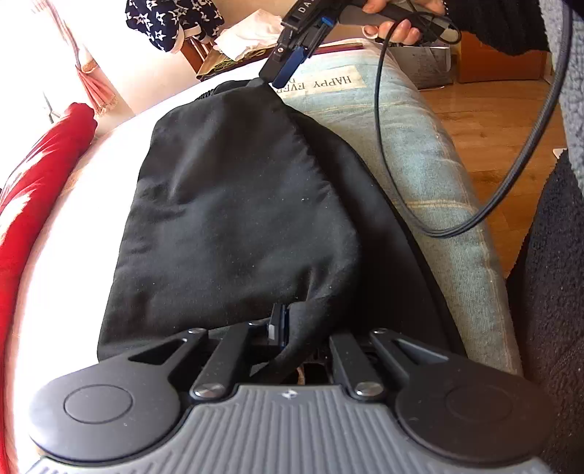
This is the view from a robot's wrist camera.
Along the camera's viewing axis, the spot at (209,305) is sixteen centimetres out.
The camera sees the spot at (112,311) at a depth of seventeen centimetres.
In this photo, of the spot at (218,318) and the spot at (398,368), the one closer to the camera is the spot at (398,368).
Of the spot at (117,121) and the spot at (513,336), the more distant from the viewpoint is the spot at (117,121).
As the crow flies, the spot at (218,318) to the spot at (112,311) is nine centimetres.
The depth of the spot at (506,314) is fourteen centimetres.
